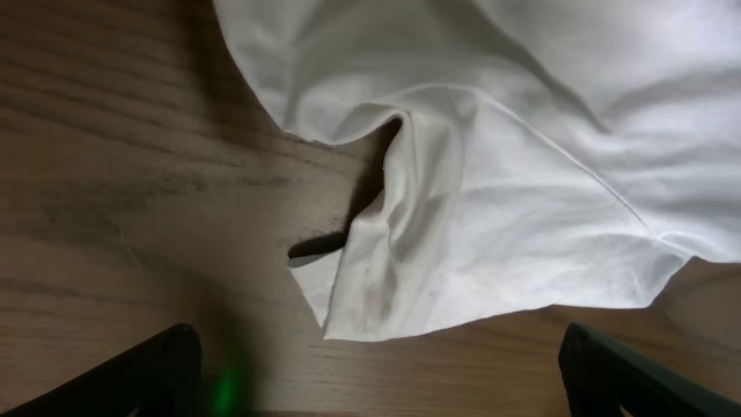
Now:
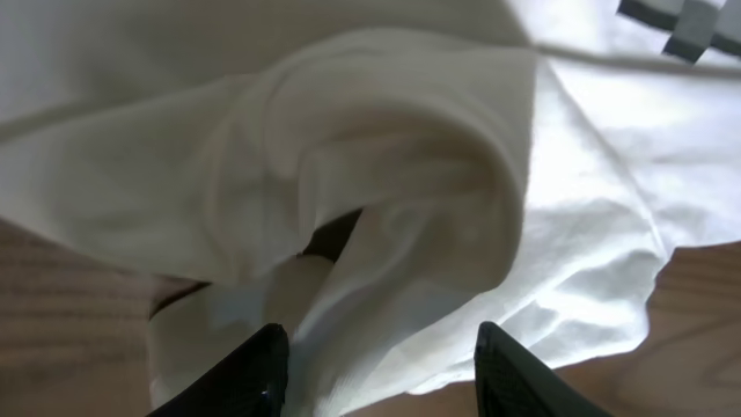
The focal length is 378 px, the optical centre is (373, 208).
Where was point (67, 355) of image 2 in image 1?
[220, 173]
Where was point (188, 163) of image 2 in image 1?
[328, 17]
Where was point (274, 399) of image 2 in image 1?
on the gripper
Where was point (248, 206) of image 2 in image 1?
[371, 63]
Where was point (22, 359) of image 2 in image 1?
[191, 170]
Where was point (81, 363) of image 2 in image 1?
[228, 182]
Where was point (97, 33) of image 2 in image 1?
out of view
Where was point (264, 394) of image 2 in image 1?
on the gripper
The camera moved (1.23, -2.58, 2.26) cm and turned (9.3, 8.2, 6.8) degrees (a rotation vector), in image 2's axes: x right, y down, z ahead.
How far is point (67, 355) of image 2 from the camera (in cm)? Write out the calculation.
Match in image 1: (220, 173)
Lens distortion: small
With the camera's turn undone = (220, 173) rotated by (-9.3, -8.2, -6.8) degrees = (153, 257)
Parallax in y = 257 - 355 = -98 px
Pixels from centre = 257 - 208 = 49 px
Depth = (focal length * move down - pixels from centre * move ahead) / parallax = (378 * (-2.58) - 49 * 2.26) / (-98) = (-975.24 - 110.74) / (-98) = -1085.98 / (-98) = 11.1 cm
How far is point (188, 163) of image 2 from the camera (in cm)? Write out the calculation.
Match in image 1: (328, 17)
Lens distortion: small
With the camera's turn undone = (328, 17) rotated by (-9.3, -8.2, -6.8) degrees = (258, 94)
Parallax in x = 258 - 188 = 70 px
Pixels from centre = 258 - 373 = -115 px
Depth = (focal length * move right - pixels from centre * move ahead) / parallax = (378 * 1.23 - (-115) * 2.26) / 70 = (464.94 - (-259.9)) / 70 = 724.84 / 70 = 10.4 cm
